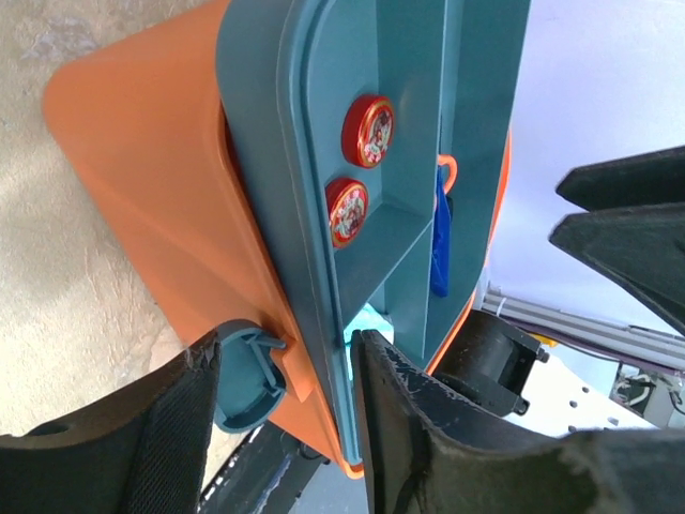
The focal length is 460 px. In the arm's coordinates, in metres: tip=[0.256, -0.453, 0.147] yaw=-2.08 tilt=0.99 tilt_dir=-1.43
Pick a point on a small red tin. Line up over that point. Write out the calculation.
Small red tin: pixel (367, 134)
Spot straight below the gripper: (258, 324)
Error right in the image: about 0.039 m
Error up in the image: about 0.063 m
Image right, in the arm's axes = (cos(yaw), sin(yaw)) = (cos(-2.08), sin(-2.08)) = (-0.487, -0.873)
Image up, in the arm's axes = (-sin(yaw), cos(yaw)) = (0.873, -0.487)
Move = error right * image right + error up * image up = 0.039 * (-0.487, -0.873) + 0.063 * (0.873, -0.487) = (0.036, -0.065) m
New position = tip + move = (0.256, -0.453) + (0.036, -0.065) = (0.292, -0.518) m
Length of the move = sqrt(0.036^2 + (-0.065)^2) = 0.074 m
Lined up to begin with (within 0.02 m)? 0.074 >= 0.02, so no
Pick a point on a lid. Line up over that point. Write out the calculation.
Lid: pixel (250, 380)
Spot straight below the gripper: (258, 324)
Error right in the image: about 0.004 m
Error up in the image: about -0.028 m
Image right, in the arm's axes = (cos(yaw), sin(yaw)) = (cos(-2.08), sin(-2.08)) = (-0.487, -0.873)
Image up, in the arm's axes = (-sin(yaw), cos(yaw)) = (0.873, -0.487)
Move = error right * image right + error up * image up = 0.004 * (-0.487, -0.873) + (-0.028) * (0.873, -0.487) = (-0.026, 0.010) m
New position = tip + move = (0.256, -0.453) + (-0.026, 0.010) = (0.230, -0.443) m
Length of the move = sqrt((-0.026)^2 + 0.010^2) = 0.028 m
Lined up to begin with (within 0.02 m)? 0.028 >= 0.02, so no
